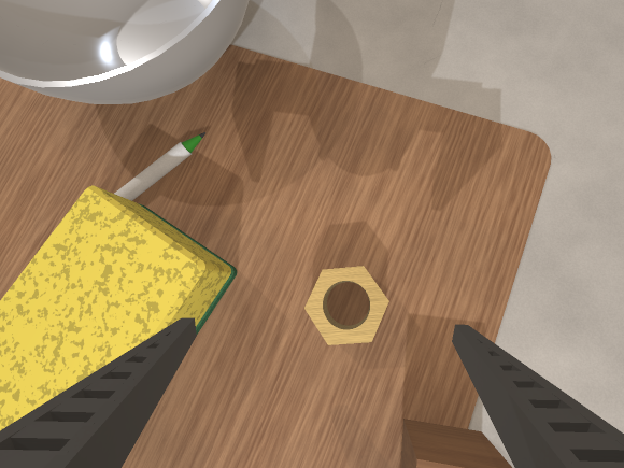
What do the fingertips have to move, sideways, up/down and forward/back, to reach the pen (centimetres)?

Go 9.2 centimetres left, 4.4 centimetres up and 8.2 centimetres forward.

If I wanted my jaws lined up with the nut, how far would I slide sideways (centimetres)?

Maybe 0.3 centimetres right.

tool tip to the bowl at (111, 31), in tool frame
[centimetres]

Shift 13.8 centimetres left, 12.4 centimetres up and 13.6 centimetres forward.

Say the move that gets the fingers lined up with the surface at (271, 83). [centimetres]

Approximately 3.3 centimetres left and 9.0 centimetres up.

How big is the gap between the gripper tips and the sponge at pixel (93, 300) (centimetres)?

9.8 centimetres from the fingertips.

